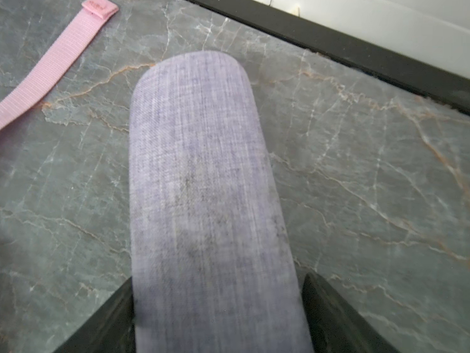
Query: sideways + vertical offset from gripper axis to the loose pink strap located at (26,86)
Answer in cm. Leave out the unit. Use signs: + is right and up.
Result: [-14.2, 6.5]
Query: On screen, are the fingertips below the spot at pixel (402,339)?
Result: no
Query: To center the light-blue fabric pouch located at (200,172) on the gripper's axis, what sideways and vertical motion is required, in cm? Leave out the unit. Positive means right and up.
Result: [-0.8, 4.7]
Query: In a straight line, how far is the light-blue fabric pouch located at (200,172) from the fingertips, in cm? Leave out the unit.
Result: 4.9
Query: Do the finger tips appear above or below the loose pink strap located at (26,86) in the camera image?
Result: below
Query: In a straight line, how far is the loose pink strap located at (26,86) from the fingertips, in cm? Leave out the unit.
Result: 18.6
